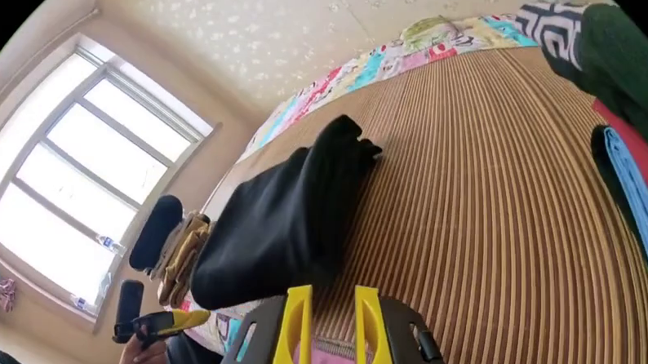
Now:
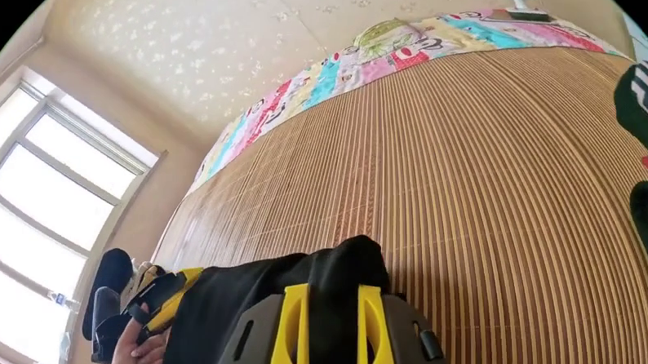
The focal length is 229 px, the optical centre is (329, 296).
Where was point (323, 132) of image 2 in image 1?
[361, 115]
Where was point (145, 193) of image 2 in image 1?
[198, 159]
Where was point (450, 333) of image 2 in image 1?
[404, 239]
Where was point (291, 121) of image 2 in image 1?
[334, 102]
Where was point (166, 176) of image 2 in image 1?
[218, 145]
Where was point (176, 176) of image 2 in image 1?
[229, 147]
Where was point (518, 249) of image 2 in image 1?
[472, 185]
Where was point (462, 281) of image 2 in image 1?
[422, 206]
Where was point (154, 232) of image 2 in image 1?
[203, 194]
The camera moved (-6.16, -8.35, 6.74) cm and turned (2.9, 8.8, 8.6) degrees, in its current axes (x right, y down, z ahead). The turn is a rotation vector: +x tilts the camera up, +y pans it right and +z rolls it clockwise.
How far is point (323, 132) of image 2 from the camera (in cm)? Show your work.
In image 1: (361, 115)
Lens distortion: too large to triangulate
Estimated depth: about 42.1 cm
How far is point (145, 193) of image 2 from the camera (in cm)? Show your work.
In image 1: (198, 159)
Lens distortion: too large to triangulate
Estimated depth: about 117.0 cm
